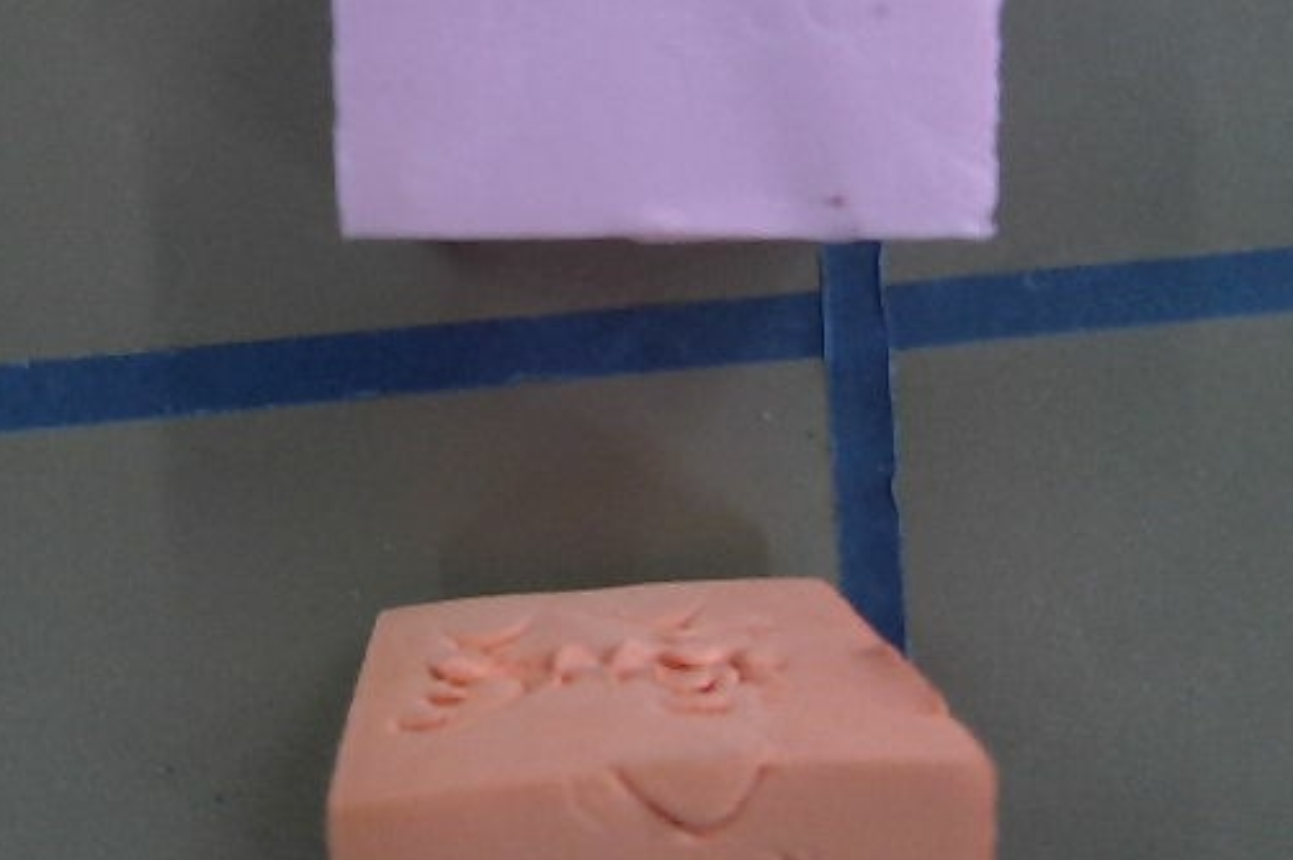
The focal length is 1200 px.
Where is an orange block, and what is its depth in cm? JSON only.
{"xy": [707, 763], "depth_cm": 11.1}
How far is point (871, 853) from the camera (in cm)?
11.1
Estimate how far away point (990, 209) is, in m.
0.113
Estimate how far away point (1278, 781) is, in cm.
18.5
